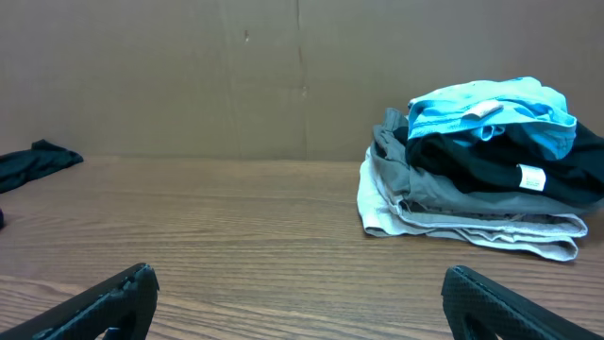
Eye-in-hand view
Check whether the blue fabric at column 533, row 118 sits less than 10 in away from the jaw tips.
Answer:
No
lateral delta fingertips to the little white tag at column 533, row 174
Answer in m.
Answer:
From here, 0.280 m right.
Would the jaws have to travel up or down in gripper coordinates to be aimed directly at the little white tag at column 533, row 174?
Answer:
Move the gripper down.
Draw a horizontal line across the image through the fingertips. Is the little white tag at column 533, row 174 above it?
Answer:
Yes.
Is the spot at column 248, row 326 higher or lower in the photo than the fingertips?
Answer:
In the photo, the spot at column 248, row 326 appears lower than the fingertips.
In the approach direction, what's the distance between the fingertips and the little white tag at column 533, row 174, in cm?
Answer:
Looks like 25.9 cm.
